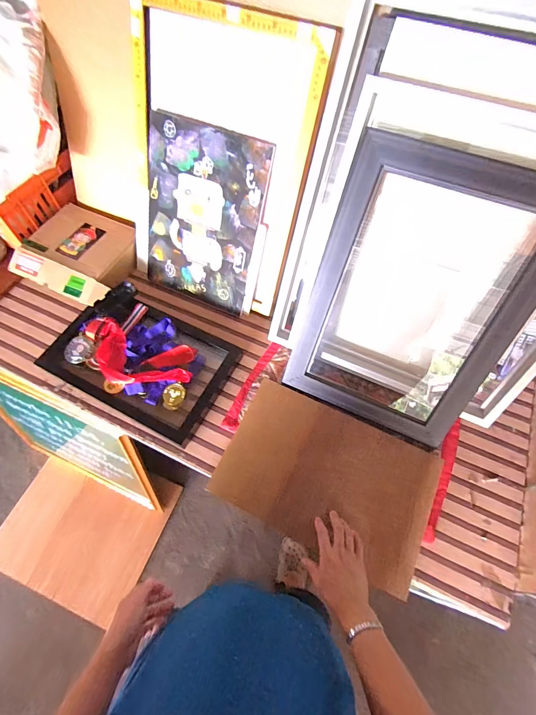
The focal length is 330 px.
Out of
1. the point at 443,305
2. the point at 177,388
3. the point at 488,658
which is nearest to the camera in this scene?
the point at 443,305

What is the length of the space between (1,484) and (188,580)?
2.916 feet

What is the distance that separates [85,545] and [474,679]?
1449mm

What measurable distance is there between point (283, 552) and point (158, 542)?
0.49 meters

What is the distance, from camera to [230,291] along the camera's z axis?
0.86 meters

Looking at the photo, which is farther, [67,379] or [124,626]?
[67,379]

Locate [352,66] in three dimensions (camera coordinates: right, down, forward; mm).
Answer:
(137, -471, 539)

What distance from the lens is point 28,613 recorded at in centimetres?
119.7

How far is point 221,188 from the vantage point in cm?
75.0

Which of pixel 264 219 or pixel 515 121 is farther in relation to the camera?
pixel 264 219

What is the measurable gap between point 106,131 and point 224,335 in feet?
2.07

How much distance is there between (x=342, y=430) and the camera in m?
0.71

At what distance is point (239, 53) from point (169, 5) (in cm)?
15.1

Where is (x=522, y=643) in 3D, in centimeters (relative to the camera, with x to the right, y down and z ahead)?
(88.7, 99.7, 115.7)

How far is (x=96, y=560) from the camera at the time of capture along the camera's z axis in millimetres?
1258

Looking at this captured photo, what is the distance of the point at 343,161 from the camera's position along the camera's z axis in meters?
0.58

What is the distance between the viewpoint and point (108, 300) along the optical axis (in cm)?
84.8

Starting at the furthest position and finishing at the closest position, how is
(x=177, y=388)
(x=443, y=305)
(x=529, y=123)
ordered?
1. (x=177, y=388)
2. (x=443, y=305)
3. (x=529, y=123)

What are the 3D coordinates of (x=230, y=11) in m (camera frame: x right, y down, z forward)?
(-0.065, -0.606, 0.580)

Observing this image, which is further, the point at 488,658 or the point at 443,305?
the point at 488,658

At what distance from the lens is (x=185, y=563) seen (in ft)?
4.17

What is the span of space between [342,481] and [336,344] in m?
0.31

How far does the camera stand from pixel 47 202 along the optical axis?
3.150 ft
